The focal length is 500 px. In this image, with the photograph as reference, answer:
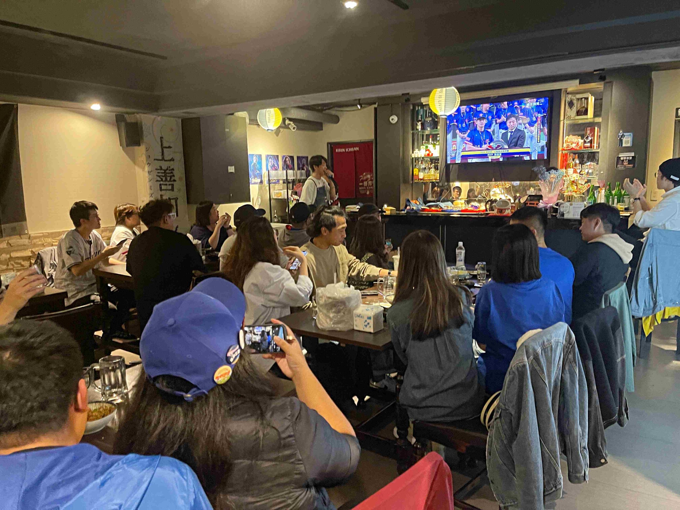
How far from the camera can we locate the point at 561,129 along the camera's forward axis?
7.69 metres

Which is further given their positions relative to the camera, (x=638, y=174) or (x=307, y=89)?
(x=638, y=174)

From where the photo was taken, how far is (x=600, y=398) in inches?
96.1

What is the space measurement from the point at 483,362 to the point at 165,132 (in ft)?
19.4

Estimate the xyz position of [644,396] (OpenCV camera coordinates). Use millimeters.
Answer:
(2138, 995, 3529)

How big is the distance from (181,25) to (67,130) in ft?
7.95

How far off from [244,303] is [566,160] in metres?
7.57

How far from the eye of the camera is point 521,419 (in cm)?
186

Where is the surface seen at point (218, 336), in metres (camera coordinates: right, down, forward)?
(-0.26, 0.18, 1.08)

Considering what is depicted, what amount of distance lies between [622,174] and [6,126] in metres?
7.74

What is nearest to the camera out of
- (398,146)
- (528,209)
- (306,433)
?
(306,433)

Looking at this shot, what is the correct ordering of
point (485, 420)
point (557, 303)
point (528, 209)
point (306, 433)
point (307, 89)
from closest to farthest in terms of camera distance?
point (306, 433) → point (485, 420) → point (557, 303) → point (528, 209) → point (307, 89)

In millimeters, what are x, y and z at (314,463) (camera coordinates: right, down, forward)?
(-60, 483, 1161)

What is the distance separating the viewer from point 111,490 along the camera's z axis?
71cm

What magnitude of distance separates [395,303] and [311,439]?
1.19m

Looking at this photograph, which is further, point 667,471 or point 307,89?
point 307,89

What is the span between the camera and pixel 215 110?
648cm

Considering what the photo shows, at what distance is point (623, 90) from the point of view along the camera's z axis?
22.5 feet

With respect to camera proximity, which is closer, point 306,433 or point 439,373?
point 306,433

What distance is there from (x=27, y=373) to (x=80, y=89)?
19.1 ft

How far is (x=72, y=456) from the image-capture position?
75 cm

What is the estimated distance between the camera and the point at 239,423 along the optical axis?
1121 mm

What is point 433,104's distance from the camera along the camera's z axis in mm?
6703
